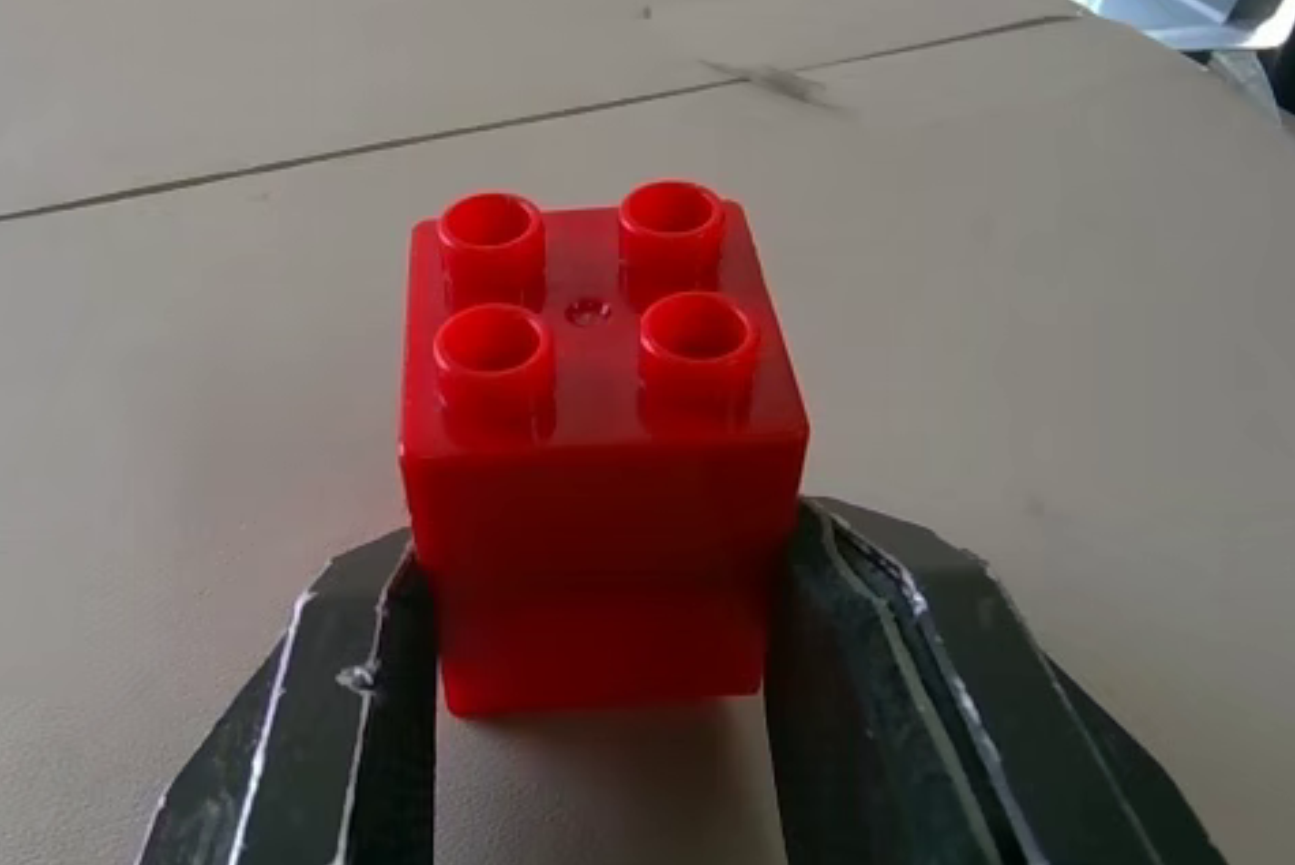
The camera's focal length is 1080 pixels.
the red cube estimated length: 45mm
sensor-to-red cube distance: 80mm
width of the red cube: 30mm
